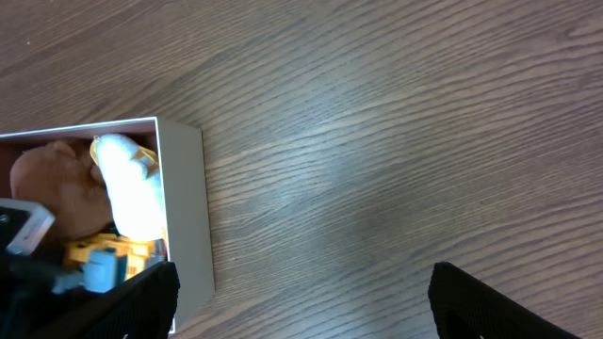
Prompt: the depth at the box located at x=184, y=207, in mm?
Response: 300 mm

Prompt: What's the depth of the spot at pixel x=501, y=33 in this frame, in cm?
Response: 32.1 cm

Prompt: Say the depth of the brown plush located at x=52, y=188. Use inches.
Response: 11.7 in

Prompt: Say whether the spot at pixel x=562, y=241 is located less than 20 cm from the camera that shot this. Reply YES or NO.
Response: NO

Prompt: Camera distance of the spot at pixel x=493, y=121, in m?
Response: 0.321 m

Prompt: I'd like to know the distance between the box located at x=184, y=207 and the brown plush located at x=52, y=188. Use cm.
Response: 13.1 cm

